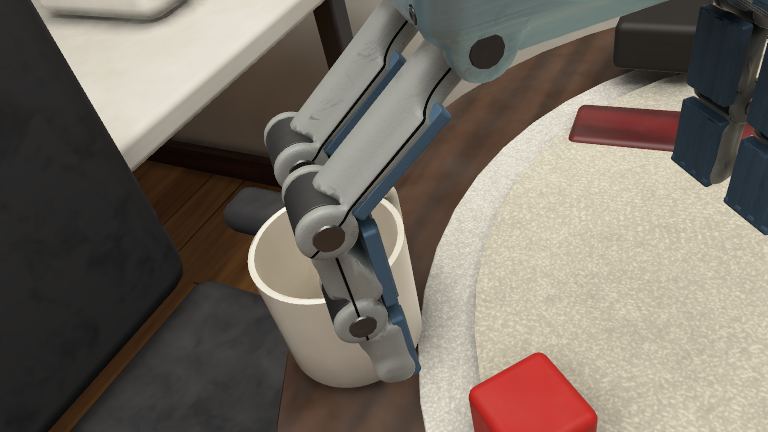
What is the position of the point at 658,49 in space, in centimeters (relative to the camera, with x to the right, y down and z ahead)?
(24.9, -15.1, 55.6)

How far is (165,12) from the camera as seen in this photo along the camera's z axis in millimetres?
1029

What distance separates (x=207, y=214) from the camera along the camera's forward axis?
73.55 inches

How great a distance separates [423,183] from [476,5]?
1.449ft

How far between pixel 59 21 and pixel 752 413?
1.197 metres

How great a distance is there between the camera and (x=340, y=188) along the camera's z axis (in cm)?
14.0

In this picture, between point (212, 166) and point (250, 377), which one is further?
point (212, 166)

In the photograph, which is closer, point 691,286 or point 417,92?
point 417,92

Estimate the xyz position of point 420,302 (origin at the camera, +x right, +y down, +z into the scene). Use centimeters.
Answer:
(2.7, 6.4, 45.6)

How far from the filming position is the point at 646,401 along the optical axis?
14.05 inches

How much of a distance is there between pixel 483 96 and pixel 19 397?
1.803 ft

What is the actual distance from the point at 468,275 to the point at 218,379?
1.209 ft

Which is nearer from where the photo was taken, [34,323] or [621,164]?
[621,164]

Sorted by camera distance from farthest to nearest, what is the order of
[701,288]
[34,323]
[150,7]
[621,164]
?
[150,7] → [34,323] → [621,164] → [701,288]

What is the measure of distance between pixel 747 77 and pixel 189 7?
1008 millimetres

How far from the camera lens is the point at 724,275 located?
0.411 metres

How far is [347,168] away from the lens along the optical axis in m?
0.139

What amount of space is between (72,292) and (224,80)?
0.387 metres

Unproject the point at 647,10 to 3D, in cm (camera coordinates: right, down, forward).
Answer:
(24.4, -19.0, 56.6)

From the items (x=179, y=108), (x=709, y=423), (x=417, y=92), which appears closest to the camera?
(x=417, y=92)

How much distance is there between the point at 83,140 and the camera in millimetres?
601

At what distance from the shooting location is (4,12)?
514 millimetres

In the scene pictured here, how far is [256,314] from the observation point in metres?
0.753
